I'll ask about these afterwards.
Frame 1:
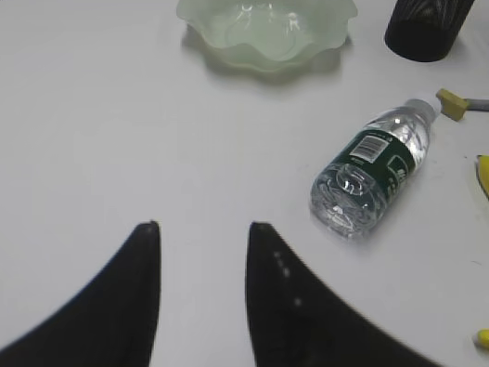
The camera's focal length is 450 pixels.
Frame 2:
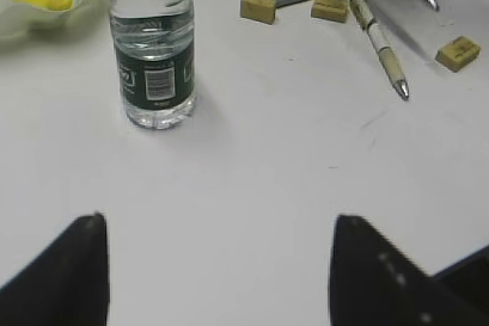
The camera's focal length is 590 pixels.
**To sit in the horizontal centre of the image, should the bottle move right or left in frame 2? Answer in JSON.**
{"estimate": "right"}

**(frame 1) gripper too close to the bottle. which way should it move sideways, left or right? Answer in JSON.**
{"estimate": "left"}

